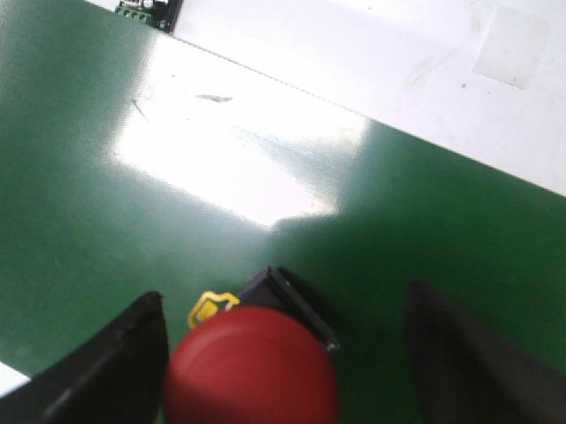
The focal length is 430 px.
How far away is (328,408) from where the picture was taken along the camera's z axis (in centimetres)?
9.1

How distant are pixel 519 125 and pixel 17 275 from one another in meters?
0.249

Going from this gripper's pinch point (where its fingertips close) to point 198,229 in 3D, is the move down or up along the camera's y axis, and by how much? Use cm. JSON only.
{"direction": "up", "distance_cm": 2.1}

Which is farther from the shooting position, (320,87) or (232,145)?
(320,87)

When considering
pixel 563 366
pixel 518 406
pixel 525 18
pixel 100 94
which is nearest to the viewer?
pixel 518 406

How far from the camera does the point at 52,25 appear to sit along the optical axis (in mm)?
186

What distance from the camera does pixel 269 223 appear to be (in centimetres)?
17.0

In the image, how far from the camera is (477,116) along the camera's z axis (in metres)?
0.235

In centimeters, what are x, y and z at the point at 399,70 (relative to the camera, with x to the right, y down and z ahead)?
(6.6, -7.3, 24.2)

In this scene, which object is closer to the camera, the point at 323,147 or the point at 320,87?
the point at 323,147

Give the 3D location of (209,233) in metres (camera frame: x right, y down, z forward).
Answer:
(-0.028, 0.013, 0.172)

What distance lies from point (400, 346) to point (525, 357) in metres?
0.021

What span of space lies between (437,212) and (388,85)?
103mm

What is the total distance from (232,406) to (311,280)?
84 millimetres

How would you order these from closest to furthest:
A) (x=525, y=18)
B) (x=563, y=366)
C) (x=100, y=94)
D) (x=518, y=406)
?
(x=518, y=406)
(x=563, y=366)
(x=100, y=94)
(x=525, y=18)

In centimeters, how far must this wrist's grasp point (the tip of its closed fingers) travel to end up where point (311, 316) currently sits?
2.8

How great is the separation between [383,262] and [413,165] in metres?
0.039

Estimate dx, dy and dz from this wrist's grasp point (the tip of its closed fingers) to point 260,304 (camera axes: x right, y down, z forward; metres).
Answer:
(-0.010, 0.003, 0.030)

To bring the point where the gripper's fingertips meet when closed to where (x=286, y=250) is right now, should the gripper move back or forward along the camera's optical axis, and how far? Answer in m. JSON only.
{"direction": "forward", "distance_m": 0.052}

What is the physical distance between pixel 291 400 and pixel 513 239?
11.4 cm

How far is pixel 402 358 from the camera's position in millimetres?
83

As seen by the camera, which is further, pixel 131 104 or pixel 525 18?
pixel 525 18

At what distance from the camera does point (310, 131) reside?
0.172 meters

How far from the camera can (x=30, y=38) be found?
18.7 cm

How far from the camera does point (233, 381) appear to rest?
88 mm

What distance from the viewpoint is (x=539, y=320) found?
157 mm

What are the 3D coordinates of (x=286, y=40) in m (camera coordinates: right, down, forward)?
(0.003, -0.092, 0.249)
